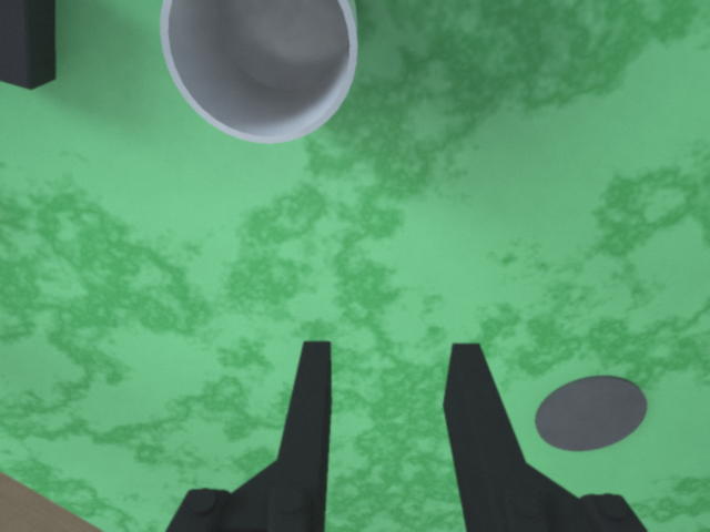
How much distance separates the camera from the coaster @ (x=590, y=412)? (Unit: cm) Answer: Roughly 42.4 centimetres.
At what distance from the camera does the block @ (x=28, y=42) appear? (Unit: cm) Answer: Roughly 24.5 centimetres.
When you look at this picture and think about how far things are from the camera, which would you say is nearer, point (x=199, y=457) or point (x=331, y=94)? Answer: Point (x=331, y=94).
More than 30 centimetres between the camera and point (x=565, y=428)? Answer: Yes.
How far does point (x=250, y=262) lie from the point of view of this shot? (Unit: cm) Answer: Roughly 34.6 centimetres.
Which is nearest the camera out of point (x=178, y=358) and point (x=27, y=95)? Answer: Point (x=27, y=95).
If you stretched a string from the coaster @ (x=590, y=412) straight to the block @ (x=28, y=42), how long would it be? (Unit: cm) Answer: Roughly 46.7 centimetres.
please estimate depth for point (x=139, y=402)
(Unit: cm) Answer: Roughly 42.3 centimetres.
